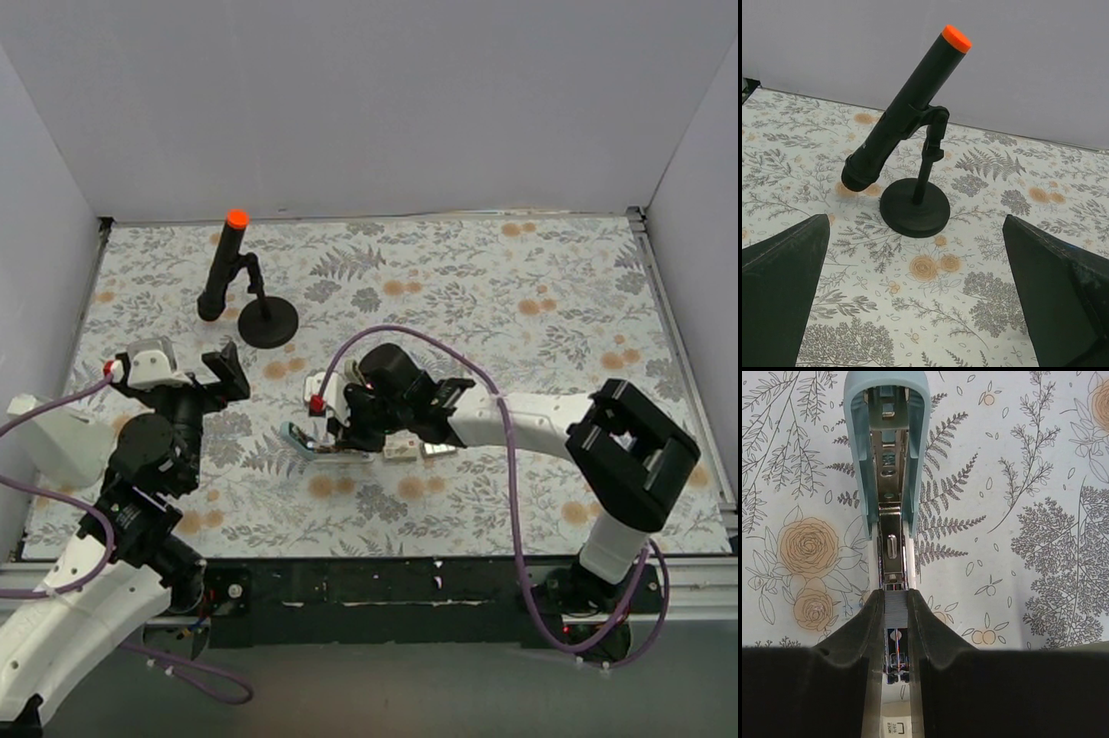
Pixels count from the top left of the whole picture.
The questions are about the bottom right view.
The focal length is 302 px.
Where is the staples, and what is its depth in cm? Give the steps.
Location: (895, 609)
Edge pixels: (895, 590), (896, 627)
Size in pixels = √((896 − 895)² + (627 − 590)²) = 37 px
Actual size ≈ 1.9 cm
Depth = focal length × actual size / size in pixels = 302 × 1.9 / 37 = 15.5 cm
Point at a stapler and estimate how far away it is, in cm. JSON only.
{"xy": [893, 478], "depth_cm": 13.8}
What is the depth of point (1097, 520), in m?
0.208
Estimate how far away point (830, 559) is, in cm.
19.8
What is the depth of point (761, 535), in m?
0.196
